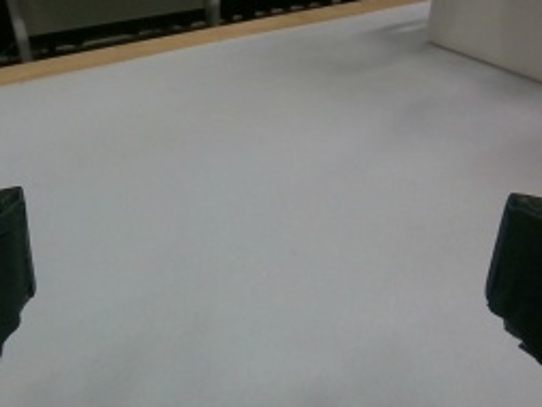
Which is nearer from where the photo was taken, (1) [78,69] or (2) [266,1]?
(1) [78,69]

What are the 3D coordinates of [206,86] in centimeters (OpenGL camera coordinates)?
(-5.5, 9.9, -38.8)

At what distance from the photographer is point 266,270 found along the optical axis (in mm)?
227

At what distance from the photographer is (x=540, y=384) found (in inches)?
7.61

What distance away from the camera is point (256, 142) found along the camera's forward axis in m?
0.321

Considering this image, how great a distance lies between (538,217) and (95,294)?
7.08 inches

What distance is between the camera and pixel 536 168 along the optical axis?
12.51 inches

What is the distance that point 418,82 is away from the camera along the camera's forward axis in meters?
0.417

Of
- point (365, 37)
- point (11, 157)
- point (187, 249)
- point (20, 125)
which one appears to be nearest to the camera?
point (187, 249)

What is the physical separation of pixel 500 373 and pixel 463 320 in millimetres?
26

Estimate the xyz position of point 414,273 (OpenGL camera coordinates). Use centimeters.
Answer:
(6.8, -3.3, -23.4)

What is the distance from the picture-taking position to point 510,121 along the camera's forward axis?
36.8 cm

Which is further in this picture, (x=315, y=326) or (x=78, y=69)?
(x=78, y=69)

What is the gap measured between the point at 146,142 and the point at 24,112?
4.27 inches

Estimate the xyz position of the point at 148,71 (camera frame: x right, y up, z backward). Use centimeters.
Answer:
(-11.1, 11.9, -40.7)

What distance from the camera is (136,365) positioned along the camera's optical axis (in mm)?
181

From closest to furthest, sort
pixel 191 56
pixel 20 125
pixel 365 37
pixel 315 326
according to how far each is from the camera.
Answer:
pixel 315 326 < pixel 20 125 < pixel 191 56 < pixel 365 37

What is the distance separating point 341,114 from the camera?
36.1cm

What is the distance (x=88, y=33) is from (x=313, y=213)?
189.1 centimetres

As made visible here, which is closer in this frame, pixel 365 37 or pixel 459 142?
pixel 459 142

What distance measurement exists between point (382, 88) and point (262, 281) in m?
0.245

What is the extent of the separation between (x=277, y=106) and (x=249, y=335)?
0.215m

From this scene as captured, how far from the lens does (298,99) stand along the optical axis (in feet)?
1.238
